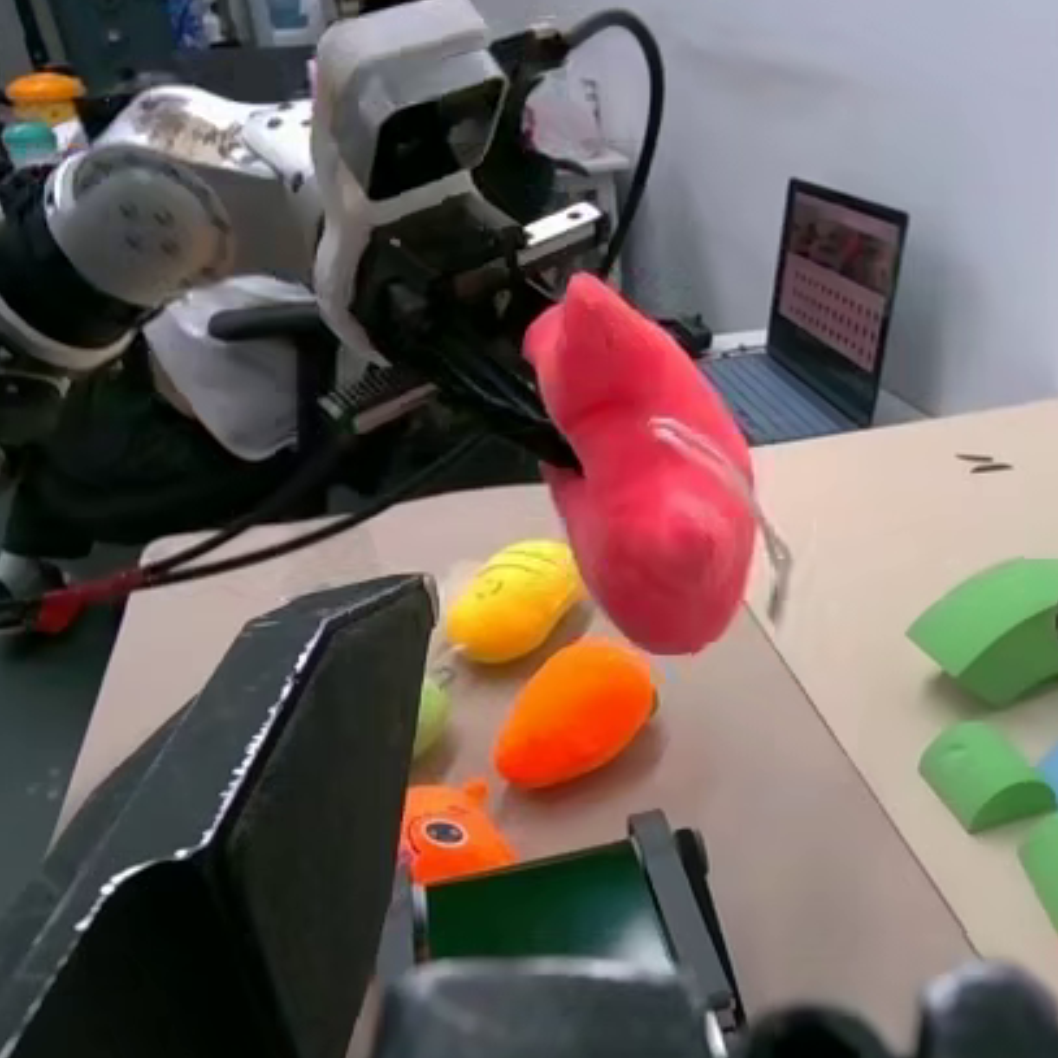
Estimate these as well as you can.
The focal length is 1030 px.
Okay, and how long is the toy at (658, 513)? Answer in a sentence.
Judging from the image, the toy at (658, 513) is about 10.2 centimetres long.

Which is the more distant of the toy at (658, 513) and the laptop? Answer in a sentence.
Of the toy at (658, 513) and the laptop, the one with the larger depth is the laptop.

Can you tell whether the toy at (658, 513) is broader than 2 centimetres? Answer yes or no.
yes

